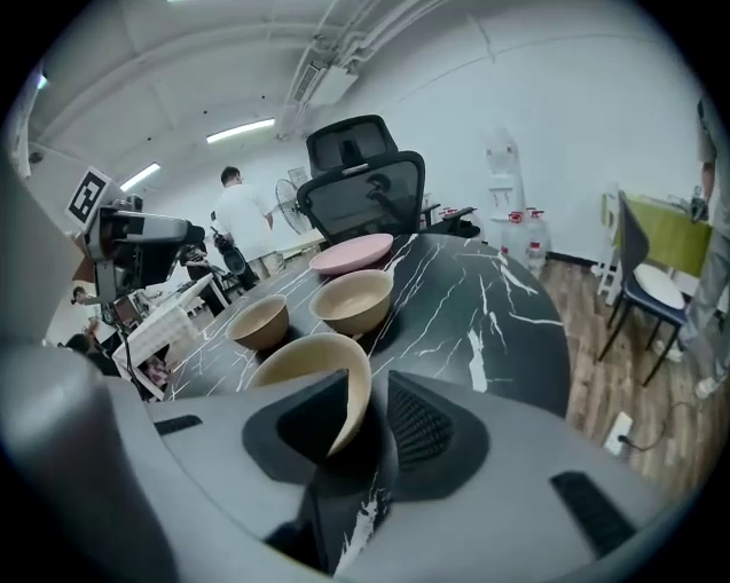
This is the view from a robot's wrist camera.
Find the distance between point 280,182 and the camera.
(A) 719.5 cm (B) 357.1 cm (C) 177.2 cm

B

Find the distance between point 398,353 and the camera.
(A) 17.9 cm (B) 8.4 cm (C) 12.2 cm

A

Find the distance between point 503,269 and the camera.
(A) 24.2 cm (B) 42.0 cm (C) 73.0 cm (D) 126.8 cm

A

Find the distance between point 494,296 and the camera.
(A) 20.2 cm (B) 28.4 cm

A

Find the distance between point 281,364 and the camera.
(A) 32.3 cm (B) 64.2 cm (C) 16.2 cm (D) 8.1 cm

C

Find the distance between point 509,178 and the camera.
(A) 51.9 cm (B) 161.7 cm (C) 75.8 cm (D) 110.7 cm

D

